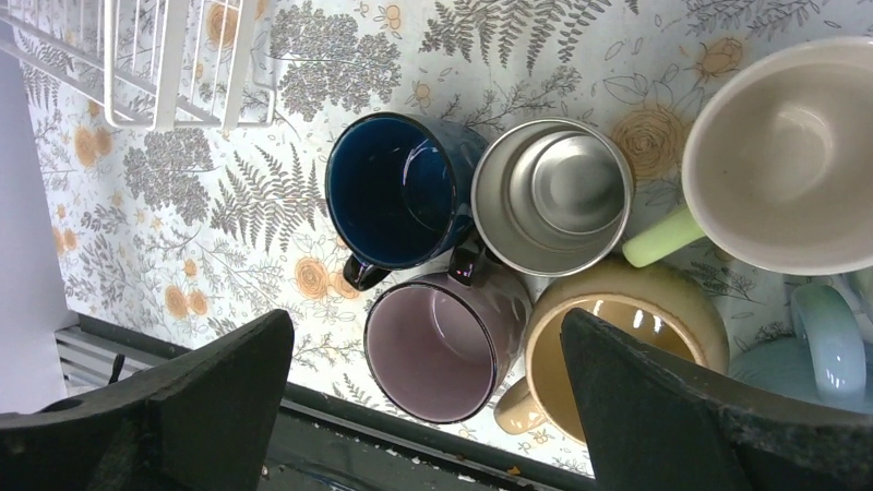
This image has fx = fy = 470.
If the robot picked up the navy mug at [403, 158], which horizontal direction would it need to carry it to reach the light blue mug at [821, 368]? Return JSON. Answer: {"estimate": "right"}
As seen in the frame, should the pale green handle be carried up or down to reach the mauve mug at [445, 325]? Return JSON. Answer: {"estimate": "down"}
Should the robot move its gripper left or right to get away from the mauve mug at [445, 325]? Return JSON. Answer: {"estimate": "left"}
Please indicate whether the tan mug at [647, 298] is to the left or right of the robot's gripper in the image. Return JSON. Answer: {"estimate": "right"}
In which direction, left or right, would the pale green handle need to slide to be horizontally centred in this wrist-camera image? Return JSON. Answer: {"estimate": "left"}
